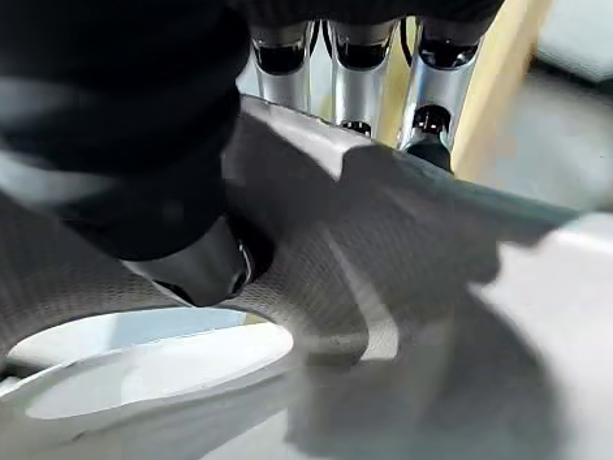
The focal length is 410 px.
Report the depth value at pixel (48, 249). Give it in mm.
Around 85 millimeters.
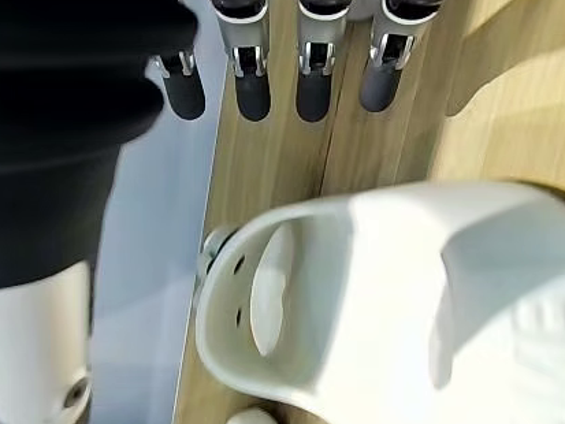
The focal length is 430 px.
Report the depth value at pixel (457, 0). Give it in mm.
Around 170 millimeters.
